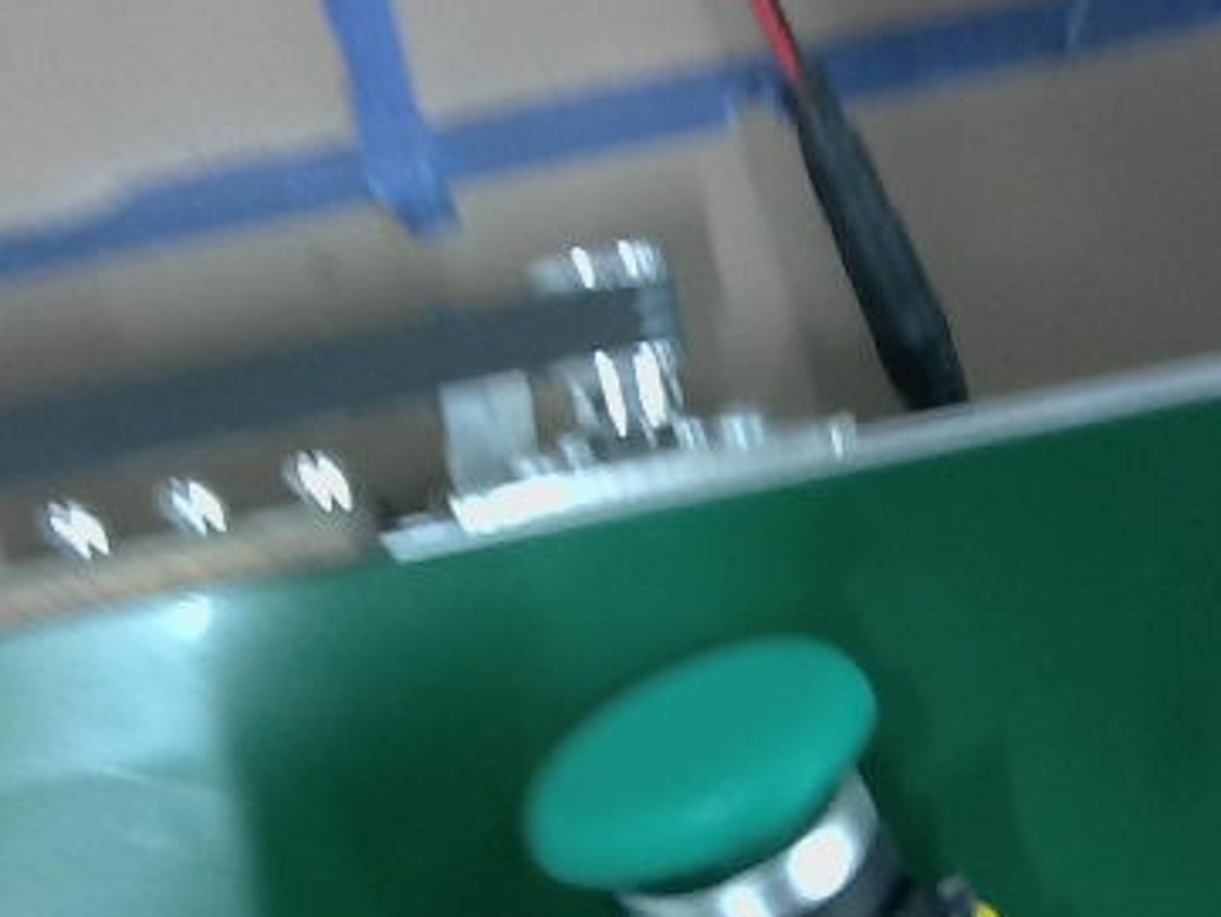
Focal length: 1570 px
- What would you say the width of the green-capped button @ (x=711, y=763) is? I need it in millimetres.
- I'd estimate 24 mm.
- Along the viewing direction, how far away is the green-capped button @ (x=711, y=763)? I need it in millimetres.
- Approximately 174 mm.
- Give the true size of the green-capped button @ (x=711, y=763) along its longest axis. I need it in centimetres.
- Roughly 4.2 cm.
